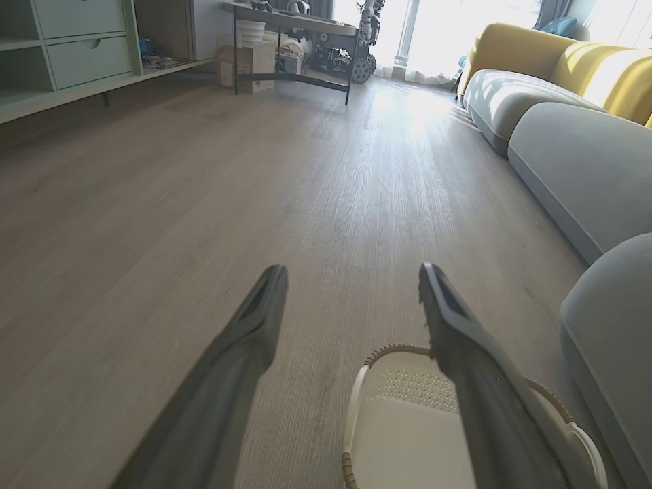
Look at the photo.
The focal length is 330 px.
As seen in the photo, which lies farther from the camera: the basket located at 397,401 or the surface at 397,104?
The farther one is the surface at 397,104.
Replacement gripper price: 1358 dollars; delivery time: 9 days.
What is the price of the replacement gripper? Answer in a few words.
1358 dollars
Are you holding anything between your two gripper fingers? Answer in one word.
No
Distance between the surface at 467,290 and the surface at 276,400 please
It comes to 0.541m.
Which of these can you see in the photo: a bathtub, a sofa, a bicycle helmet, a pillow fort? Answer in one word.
Sofa
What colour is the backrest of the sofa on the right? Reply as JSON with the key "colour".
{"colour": "yellow"}
